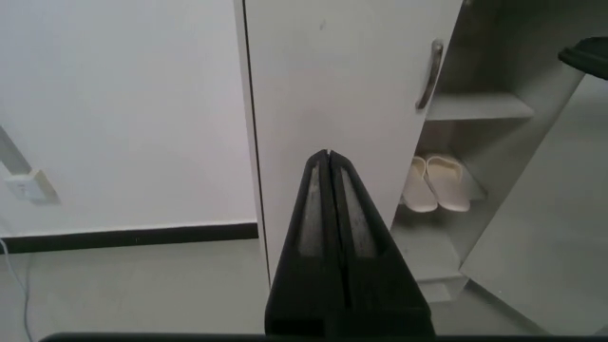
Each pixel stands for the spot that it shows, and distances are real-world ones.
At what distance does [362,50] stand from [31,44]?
59.9 cm

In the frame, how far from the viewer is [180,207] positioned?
0.858 meters

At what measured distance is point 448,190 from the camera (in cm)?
65.0

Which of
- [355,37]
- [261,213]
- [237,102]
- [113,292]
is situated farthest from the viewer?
[113,292]

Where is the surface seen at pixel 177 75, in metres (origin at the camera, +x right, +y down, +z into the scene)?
(-0.248, -0.199, 0.620)

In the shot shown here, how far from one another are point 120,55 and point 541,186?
2.610 feet

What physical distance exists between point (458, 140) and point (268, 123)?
55.6cm

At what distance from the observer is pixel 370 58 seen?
1.187 ft

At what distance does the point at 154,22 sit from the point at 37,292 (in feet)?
2.573

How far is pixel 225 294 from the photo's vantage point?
83.8 cm

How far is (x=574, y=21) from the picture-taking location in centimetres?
45.0

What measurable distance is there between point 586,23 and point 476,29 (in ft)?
0.712

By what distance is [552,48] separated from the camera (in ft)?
1.602

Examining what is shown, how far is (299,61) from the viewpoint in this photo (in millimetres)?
351

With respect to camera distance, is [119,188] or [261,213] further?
[119,188]

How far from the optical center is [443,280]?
0.844 metres

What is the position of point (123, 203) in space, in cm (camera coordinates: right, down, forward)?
(-47.4, 7.5, 82.6)

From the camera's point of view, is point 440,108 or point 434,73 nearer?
point 434,73

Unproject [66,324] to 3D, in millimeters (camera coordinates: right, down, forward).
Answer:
(-583, 369, 771)

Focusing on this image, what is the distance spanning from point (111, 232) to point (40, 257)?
229 mm

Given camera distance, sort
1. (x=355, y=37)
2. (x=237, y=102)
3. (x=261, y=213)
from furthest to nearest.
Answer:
(x=237, y=102), (x=261, y=213), (x=355, y=37)

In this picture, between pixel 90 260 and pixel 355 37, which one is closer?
pixel 355 37

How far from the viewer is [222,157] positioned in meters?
0.761
